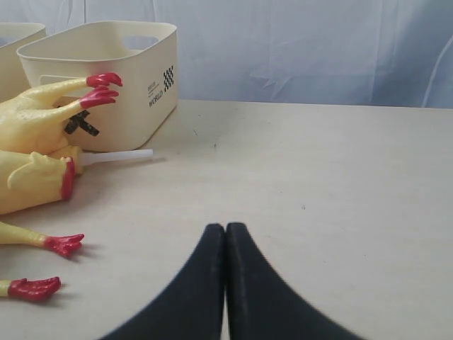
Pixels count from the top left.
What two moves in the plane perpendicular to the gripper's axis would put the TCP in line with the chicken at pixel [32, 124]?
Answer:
0.222 meters to the left, then 0.038 meters down
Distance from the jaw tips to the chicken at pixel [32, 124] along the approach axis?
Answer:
0.300 meters
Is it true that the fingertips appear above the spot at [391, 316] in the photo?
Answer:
yes
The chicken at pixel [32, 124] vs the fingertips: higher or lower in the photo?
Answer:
higher
